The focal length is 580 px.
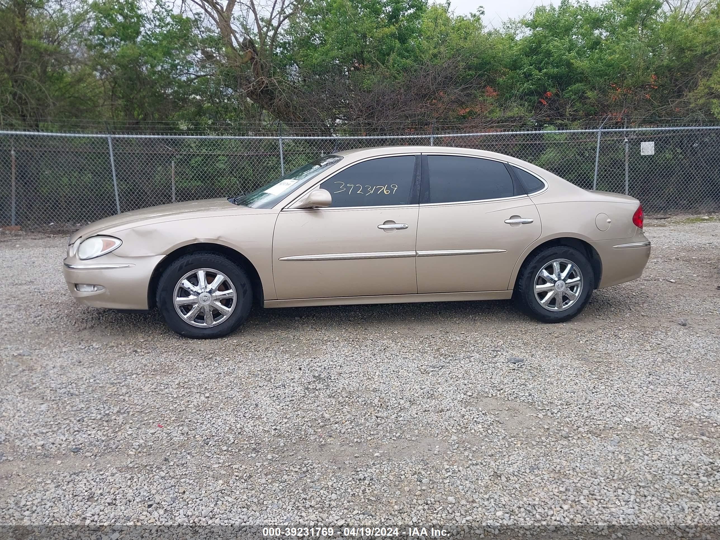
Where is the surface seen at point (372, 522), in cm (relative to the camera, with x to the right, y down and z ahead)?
(5, 112, 254)

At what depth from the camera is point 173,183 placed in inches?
428

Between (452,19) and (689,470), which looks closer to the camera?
(689,470)

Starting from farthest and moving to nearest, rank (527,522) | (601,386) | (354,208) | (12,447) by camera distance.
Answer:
1. (354,208)
2. (601,386)
3. (12,447)
4. (527,522)

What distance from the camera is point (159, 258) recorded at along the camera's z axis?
4688mm

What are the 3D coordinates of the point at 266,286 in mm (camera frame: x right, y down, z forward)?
(-792, 140, 4863)

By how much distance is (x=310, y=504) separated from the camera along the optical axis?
105 inches

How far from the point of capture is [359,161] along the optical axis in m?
5.16

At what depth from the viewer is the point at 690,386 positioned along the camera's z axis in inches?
154

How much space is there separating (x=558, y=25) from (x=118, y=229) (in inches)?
493

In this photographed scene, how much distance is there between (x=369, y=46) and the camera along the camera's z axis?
1312 cm

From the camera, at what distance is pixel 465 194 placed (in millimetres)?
5203

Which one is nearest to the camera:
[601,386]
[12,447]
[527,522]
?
[527,522]

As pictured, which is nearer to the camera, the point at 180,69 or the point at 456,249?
the point at 456,249

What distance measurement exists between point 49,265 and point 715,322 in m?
8.04

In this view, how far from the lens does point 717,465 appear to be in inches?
116

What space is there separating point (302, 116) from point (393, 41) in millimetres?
2773

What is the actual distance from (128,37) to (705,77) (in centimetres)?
1263

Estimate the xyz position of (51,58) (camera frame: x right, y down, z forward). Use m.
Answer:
(-6.35, -4.34, 11.85)

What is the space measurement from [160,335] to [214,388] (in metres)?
1.30

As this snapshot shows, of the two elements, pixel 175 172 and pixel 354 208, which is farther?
pixel 175 172

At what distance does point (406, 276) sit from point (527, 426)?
1.95 meters

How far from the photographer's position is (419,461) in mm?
3018
